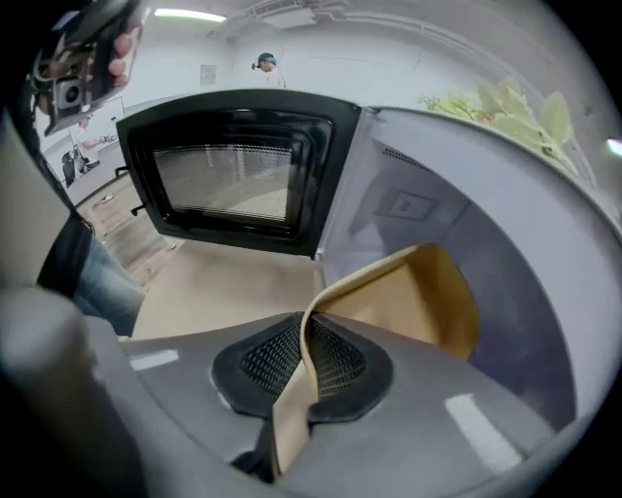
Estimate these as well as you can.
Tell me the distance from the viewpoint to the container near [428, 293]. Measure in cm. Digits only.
13.6

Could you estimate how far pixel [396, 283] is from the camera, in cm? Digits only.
13.7

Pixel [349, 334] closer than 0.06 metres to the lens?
nope

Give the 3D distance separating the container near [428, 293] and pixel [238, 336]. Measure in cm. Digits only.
18.4

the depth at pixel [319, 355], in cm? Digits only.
9.5

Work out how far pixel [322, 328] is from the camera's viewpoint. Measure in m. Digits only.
0.093

